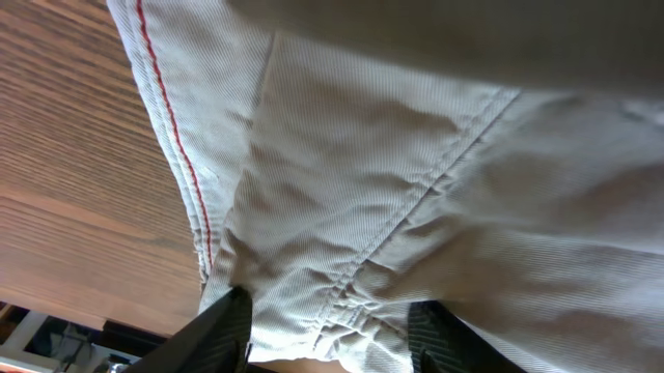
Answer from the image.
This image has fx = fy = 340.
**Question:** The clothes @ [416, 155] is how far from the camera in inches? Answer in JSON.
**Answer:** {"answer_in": 2.8}

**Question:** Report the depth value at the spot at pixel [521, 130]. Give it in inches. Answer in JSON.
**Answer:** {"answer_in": 2.5}

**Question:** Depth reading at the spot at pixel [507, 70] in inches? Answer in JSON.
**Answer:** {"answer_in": 2.2}

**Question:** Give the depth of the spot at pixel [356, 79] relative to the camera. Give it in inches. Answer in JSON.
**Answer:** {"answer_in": 2.4}

